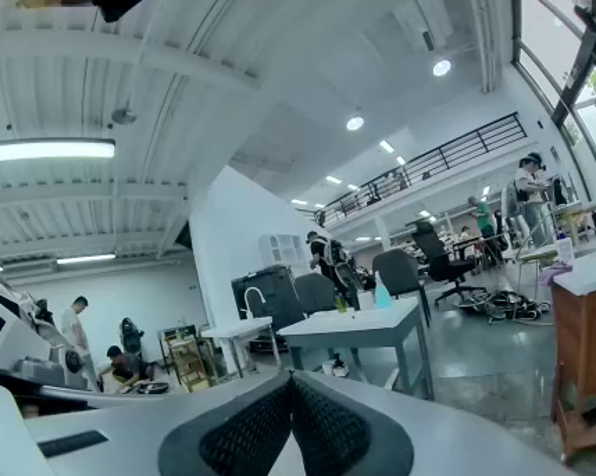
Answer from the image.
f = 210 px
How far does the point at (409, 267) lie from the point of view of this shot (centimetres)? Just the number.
174
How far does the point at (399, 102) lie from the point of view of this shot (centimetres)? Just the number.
562
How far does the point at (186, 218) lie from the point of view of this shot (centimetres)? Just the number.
334
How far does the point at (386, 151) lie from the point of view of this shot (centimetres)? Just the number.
686
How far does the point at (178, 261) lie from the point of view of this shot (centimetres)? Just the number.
497
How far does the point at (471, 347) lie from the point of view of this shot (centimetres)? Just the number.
105
